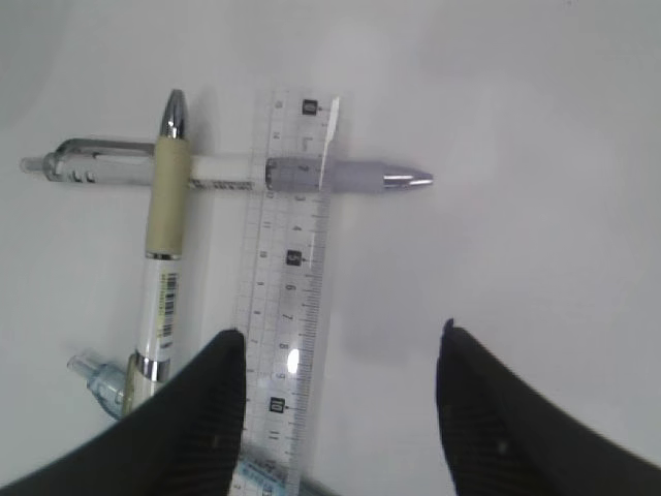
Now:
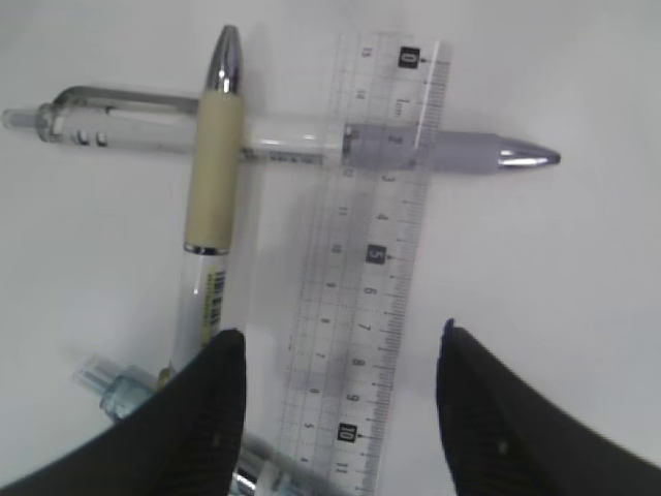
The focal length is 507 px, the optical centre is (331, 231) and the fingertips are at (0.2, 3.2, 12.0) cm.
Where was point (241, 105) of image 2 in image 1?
[186, 147]
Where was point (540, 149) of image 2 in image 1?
[418, 172]
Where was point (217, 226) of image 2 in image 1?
[169, 237]
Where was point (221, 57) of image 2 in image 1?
[171, 112]
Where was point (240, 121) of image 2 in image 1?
[186, 159]
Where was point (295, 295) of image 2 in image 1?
[233, 292]
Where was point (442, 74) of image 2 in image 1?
[335, 119]
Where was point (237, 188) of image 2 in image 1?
[185, 209]
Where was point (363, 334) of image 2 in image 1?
[287, 323]
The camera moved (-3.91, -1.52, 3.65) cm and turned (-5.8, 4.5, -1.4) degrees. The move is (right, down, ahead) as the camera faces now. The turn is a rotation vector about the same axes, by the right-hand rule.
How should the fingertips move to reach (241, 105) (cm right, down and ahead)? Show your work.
Match in image 1: (186, 147)
Lens distortion: small
With the camera's turn undone = (186, 147) rotated by (5.8, -4.5, 1.4) degrees = (141, 86)
Parallax in x = 141 − 241 = -100 px
Pixels from centre = 141 − 331 = -190 px
Depth = (focal length × move right − pixels from centre × move ahead) / parallax = (507 × (-3.91) − (-190) × 3.65) / (-100) = (-1982.37 − (-693.5)) / (-100) = -1288.87 / (-100) = 12.9 cm
Right of the camera = (x − centre x) × depth / focal length = (241 − 331) × 12.9 / 507 = -2.3 cm
Down from the camera = (y − centre y) × depth / focal length = (105 − 231) × 12.9 / 507 = -3.2 cm
From the fingertips = (right, down, depth) − fingertips = (-2.3, -3.2, 12.9) − (0.2, 3.2, 12.0) = (-2.5, -6.4, 0.9) cm
Would the fingertips close on that exact spot? no
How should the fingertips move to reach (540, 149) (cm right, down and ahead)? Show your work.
Match in image 1: (418, 172)
Lens distortion: small
With the camera's turn undone = (418, 172) rotated by (5.8, -4.5, 1.4) degrees = (381, 122)
Parallax in x = 381 − 540 = -159 px
Pixels from centre = 381 − 331 = 50 px
Depth = (focal length × move right − pixels from centre × move ahead) / parallax = (507 × (-3.91) − 50 × 3.65) / (-159) = (-1982.37 − 182.5) / (-159) = -2164.87 / (-159) = 13.6 cm
Right of the camera = (x − centre x) × depth / focal length = (540 − 331) × 13.6 / 507 = 5.6 cm
Down from the camera = (y − centre y) × depth / focal length = (149 − 231) × 13.6 / 507 = -2.2 cm
From the fingertips = (right, down, depth) − fingertips = (5.6, -2.2, 13.6) − (0.2, 3.2, 12.0) = (5.4, -5.4, 1.6) cm
Would the fingertips close on that exact spot? no
